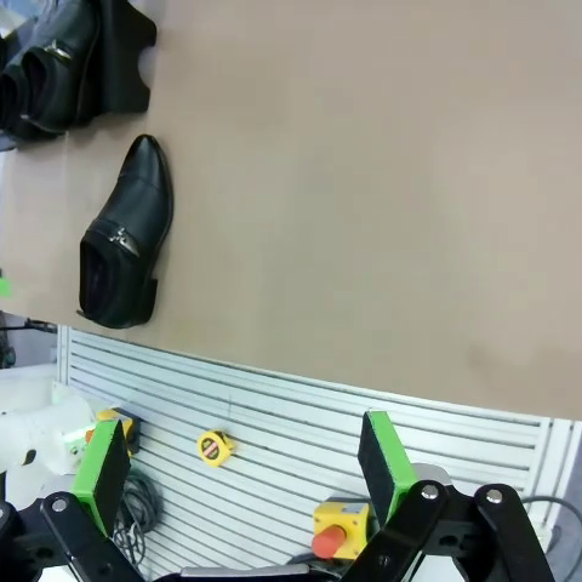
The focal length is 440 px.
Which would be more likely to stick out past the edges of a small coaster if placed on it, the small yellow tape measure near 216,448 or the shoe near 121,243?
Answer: the shoe
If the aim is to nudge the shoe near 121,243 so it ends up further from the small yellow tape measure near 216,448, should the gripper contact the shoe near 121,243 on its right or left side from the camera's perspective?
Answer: right
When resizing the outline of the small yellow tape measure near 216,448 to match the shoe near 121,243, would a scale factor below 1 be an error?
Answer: yes
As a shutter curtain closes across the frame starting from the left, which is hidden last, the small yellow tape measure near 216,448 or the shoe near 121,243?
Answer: the small yellow tape measure
